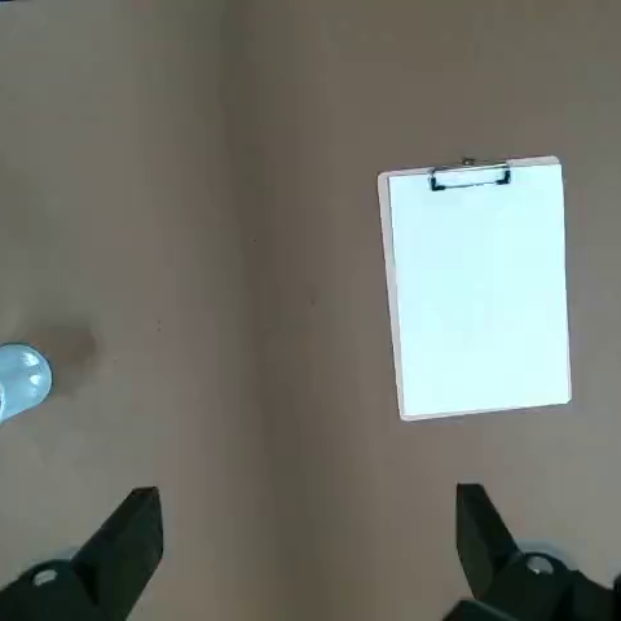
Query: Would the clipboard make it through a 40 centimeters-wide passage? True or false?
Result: True.
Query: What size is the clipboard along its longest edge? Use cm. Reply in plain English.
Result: I'd put the clipboard at 31.1 centimeters.
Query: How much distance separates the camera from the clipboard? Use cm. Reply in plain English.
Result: Estimated at 60.3 centimeters.
